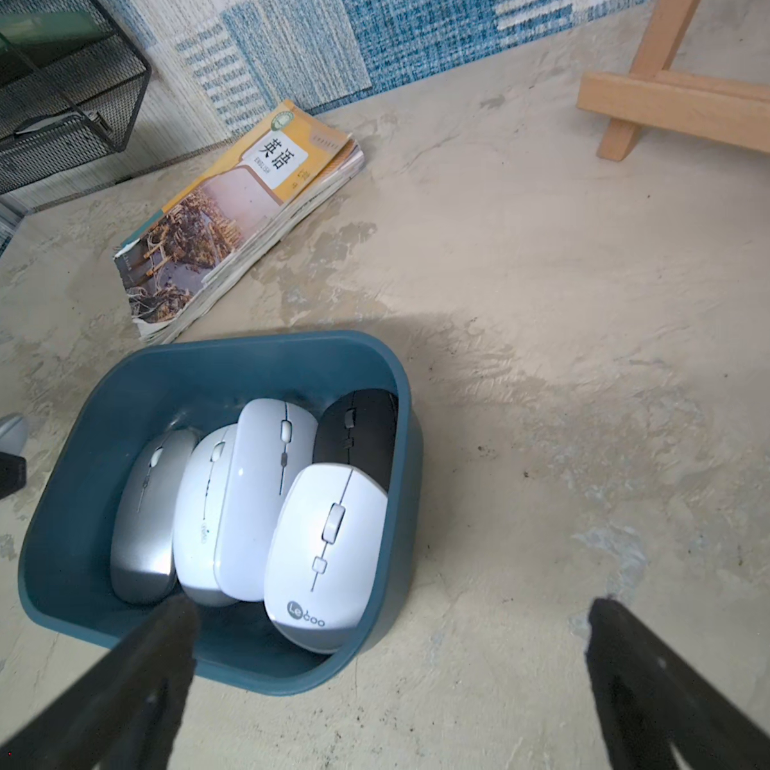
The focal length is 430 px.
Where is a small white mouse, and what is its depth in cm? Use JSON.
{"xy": [331, 522], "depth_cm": 20.5}
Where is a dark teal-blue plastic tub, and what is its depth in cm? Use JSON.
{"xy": [177, 386], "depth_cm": 33.4}
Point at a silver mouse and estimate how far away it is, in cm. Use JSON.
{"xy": [143, 565], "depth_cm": 28.5}
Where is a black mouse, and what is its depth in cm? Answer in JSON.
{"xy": [357, 428], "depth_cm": 26.2}
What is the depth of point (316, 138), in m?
0.44
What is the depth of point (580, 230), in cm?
29.9
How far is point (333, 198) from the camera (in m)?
0.42
